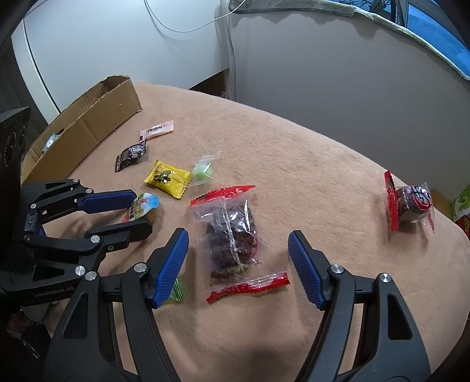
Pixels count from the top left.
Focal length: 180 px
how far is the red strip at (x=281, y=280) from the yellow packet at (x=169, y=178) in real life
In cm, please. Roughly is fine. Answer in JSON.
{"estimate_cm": 13}
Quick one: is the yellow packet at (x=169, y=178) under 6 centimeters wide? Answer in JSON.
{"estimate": true}
